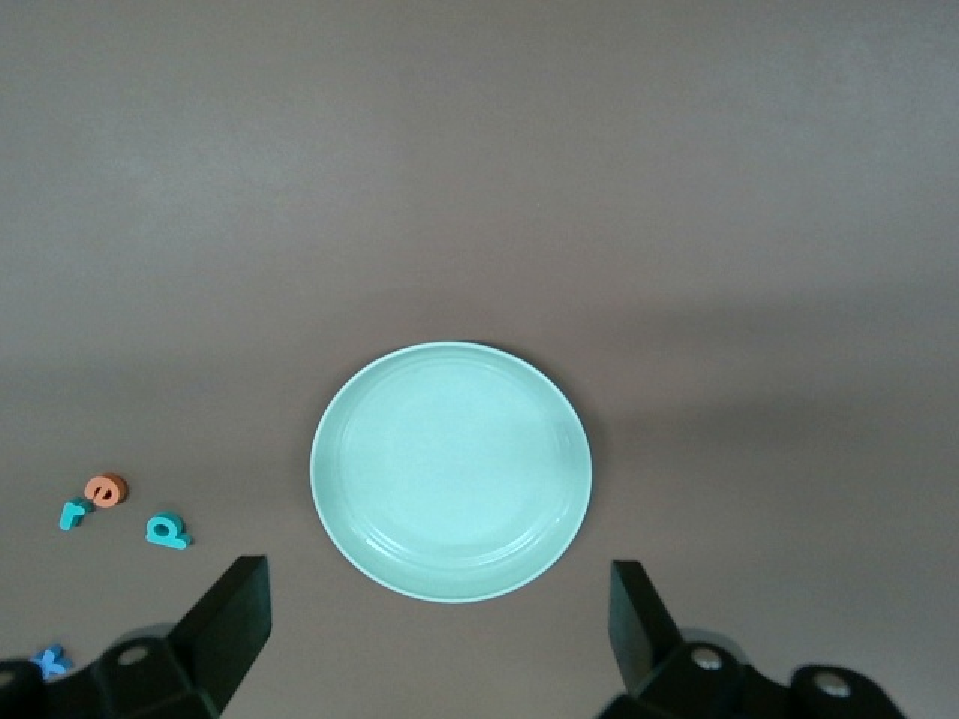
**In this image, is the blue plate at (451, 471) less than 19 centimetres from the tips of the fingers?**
no

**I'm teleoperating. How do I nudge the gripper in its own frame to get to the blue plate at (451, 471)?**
left: 1.0 centimetres, down: 5.2 centimetres and forward: 26.2 centimetres

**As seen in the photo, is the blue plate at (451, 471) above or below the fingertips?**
above

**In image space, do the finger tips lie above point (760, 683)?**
yes

